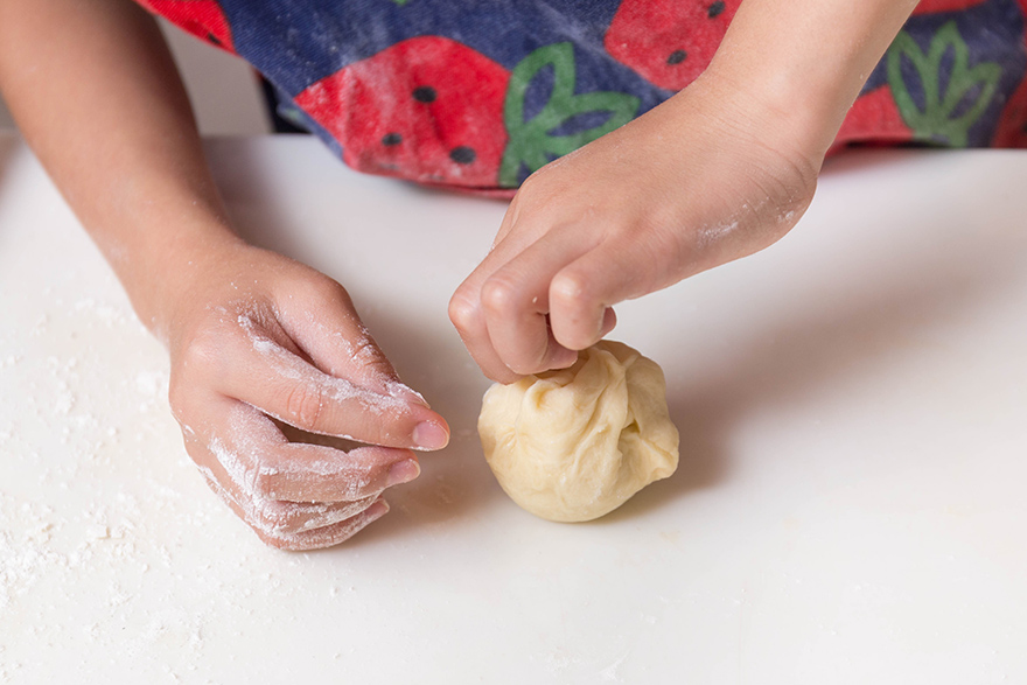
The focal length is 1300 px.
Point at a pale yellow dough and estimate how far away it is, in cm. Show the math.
Position in the image: (580, 434)
Endpoints: (489, 465), (664, 404)
Size in pixels = sqrt((664 - 489)^2 + (465 - 404)^2) = 185 px
True size: about 5.7 cm
Depth = focal length * true size / size in pixels = 1300 * 5.7 / 185 = 40.1 cm
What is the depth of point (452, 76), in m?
0.491
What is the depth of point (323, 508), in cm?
38.6
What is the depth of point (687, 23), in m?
0.466
